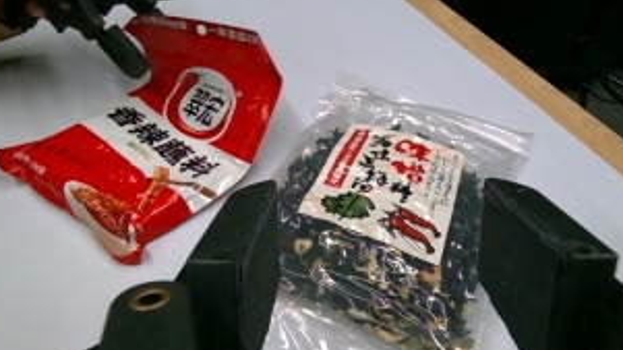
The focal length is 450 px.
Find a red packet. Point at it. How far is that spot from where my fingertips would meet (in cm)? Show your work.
Where the fingertips would meet: pixel (378, 208), depth ≈ 11.2 cm
Red packet: pixel (131, 168), depth ≈ 33.6 cm
Forward = object depth - fingertip depth = 33.6 - 11.2 = 22.4 cm
Right of the fingertips ≈ -16.7 cm
Down from the fingertips ≈ -1.7 cm
Distance = √(forward² + right² + down²) = √(22.4² + (-16.7)² + (-1.7)²) = 28.0 cm
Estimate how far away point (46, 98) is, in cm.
40.1
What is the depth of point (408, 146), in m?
0.368
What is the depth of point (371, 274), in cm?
28.1
